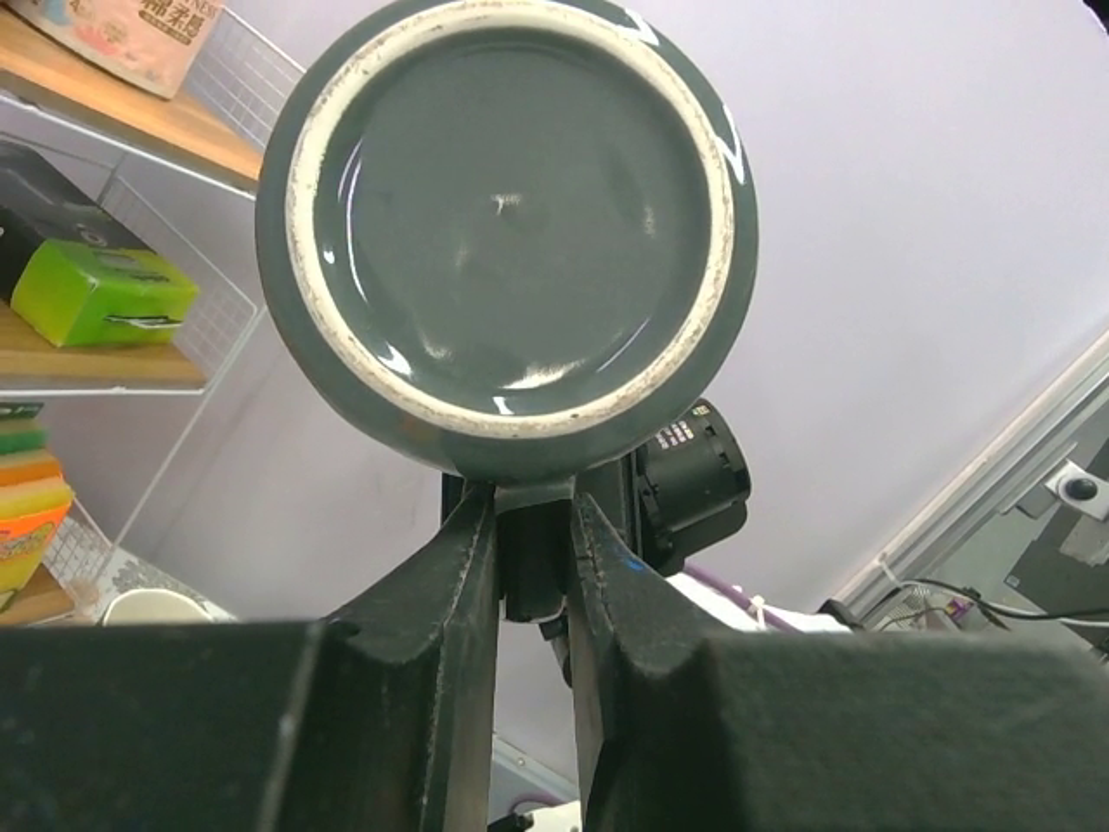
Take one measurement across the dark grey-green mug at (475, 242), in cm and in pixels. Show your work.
Actual size ≈ 8.0 cm
Opposite edges: (259, 242), (756, 242)
Apparent size = 756 - 259 = 497 px
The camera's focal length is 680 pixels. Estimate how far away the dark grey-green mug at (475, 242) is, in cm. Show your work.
Depth = focal length * actual size / apparent size = 680 * 8.0 / 497 = 10.9 cm
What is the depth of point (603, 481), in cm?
24.0
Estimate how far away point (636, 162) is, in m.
0.112
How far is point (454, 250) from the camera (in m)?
0.110
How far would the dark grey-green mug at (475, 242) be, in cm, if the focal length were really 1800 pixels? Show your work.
Depth = focal length * actual size / apparent size = 1800 * 8.0 / 497 = 29.0 cm
